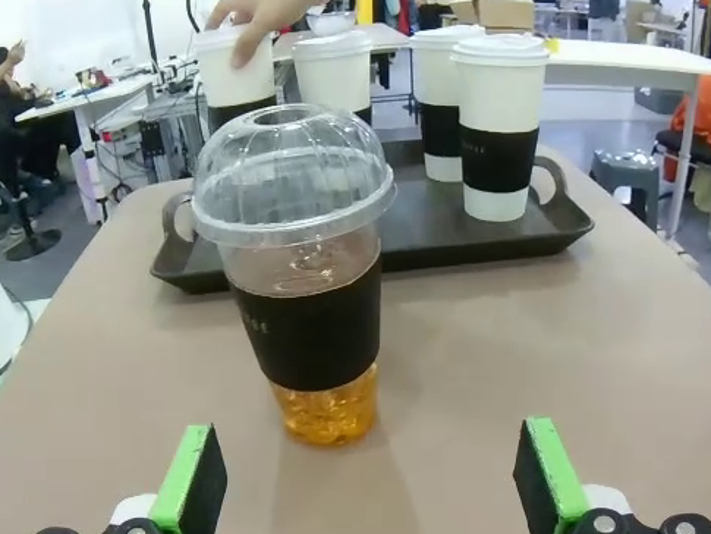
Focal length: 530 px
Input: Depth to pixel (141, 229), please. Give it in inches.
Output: 22.7 inches
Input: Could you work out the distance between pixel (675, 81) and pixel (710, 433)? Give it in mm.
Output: 1879 millimetres
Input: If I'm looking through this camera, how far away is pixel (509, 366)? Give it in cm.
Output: 32.9 centimetres
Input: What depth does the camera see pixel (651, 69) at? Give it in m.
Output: 1.586 metres
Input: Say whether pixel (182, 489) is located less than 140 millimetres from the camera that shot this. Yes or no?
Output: yes
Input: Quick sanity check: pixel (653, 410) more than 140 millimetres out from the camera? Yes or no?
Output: yes
